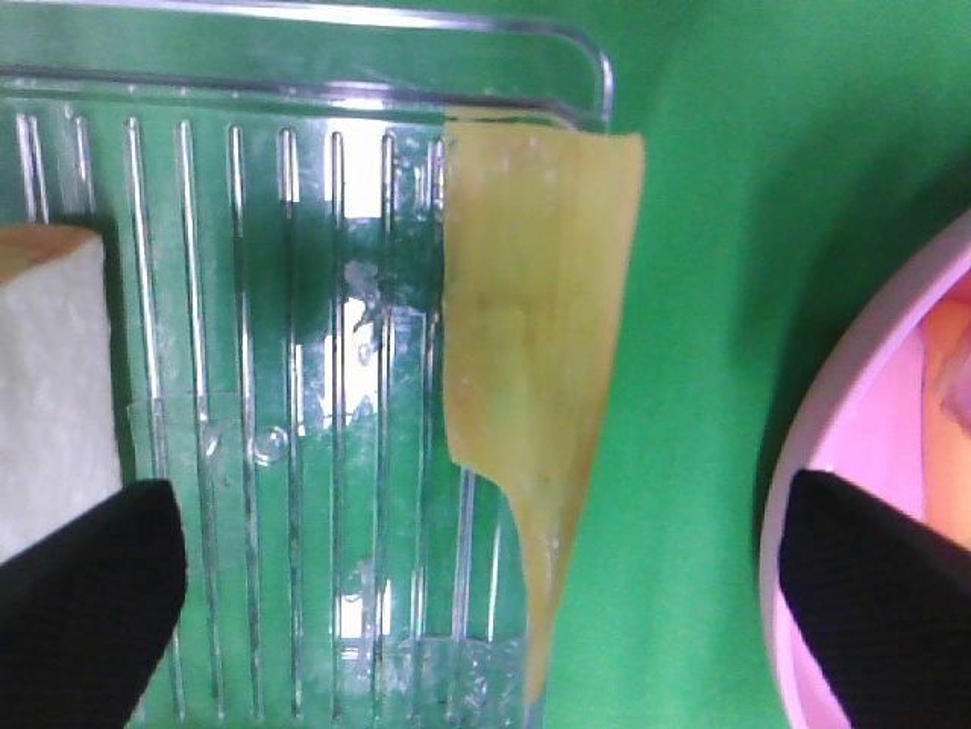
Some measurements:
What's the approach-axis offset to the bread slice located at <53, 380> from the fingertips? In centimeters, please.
About 4.0 centimeters along the axis.
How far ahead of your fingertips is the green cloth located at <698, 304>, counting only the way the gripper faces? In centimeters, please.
Roughly 6.8 centimeters.
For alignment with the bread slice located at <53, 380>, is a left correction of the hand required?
yes
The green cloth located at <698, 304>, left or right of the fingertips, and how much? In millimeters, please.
Approximately 53 millimeters to the right.
